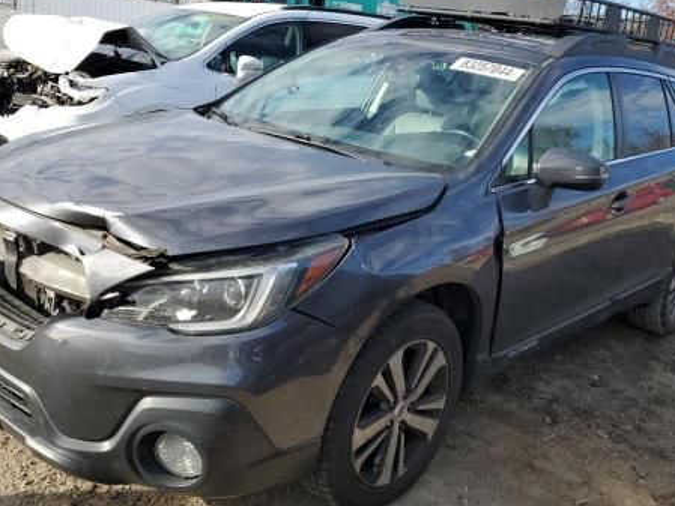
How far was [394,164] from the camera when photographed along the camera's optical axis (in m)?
2.92

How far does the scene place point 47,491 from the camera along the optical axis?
2.73m

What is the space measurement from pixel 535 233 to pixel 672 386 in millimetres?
1816

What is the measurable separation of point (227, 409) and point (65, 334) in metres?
0.52

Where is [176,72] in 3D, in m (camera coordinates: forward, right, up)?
(6.81, -1.45, 1.62)

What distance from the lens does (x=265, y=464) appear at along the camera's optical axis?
2.25 metres

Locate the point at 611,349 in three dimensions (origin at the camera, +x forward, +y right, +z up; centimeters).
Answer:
(466, 171, -60)

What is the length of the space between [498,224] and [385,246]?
639 millimetres

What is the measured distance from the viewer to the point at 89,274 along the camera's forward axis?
2.22 metres

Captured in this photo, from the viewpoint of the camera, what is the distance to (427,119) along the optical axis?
10.5ft

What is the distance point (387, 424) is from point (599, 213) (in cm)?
156

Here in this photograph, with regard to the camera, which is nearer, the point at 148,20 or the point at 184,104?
the point at 184,104

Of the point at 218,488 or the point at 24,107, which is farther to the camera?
the point at 24,107

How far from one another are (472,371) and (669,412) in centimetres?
156

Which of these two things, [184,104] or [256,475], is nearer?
[256,475]

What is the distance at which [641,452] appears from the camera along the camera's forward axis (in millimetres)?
3488

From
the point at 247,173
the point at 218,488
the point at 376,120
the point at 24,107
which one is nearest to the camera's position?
the point at 218,488

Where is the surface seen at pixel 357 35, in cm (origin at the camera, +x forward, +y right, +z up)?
(404, 11, 117)

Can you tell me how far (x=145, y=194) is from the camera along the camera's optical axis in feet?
7.96

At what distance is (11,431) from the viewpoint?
2.35 meters

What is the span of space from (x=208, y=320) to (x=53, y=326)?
466 millimetres

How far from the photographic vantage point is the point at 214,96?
6.92 m

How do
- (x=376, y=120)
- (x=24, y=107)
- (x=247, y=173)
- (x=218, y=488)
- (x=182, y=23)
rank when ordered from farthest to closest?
(x=182, y=23) → (x=24, y=107) → (x=376, y=120) → (x=247, y=173) → (x=218, y=488)
